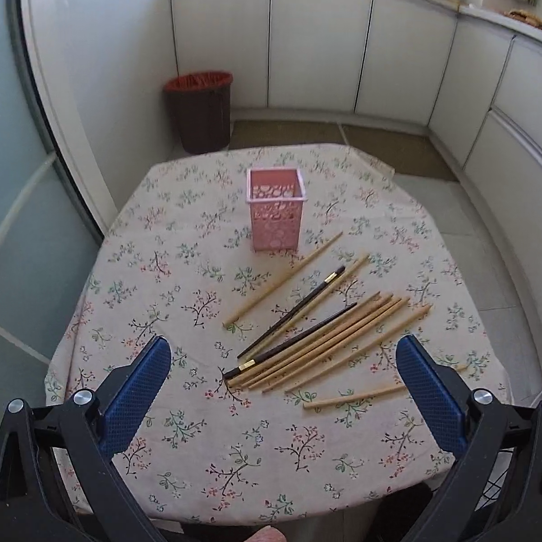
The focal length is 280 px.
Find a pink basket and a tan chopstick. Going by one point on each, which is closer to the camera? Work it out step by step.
Pink basket: pixel (281, 220), depth: about 37.1 cm
Tan chopstick: pixel (319, 251), depth: about 41.8 cm
Comparison: 37.1 < 41.8
Closer: pink basket
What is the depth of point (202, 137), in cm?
95.8
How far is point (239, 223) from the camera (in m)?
0.448
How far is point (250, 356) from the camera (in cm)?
31.9
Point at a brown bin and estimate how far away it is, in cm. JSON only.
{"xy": [198, 98], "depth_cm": 80.9}
